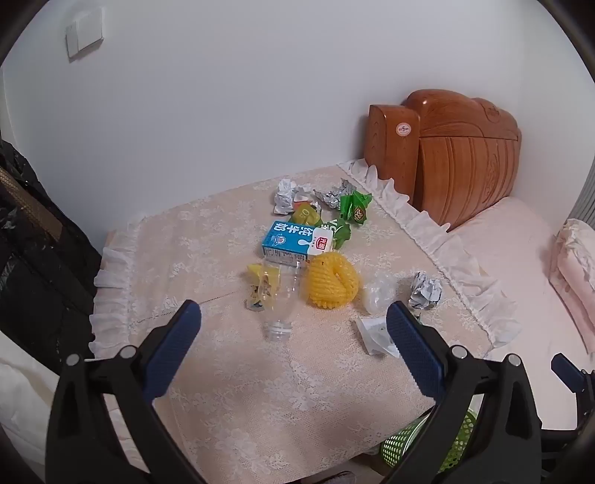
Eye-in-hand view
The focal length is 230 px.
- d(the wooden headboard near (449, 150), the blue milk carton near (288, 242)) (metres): 0.643
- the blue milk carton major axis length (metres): 0.111
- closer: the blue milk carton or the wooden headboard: blue milk carton
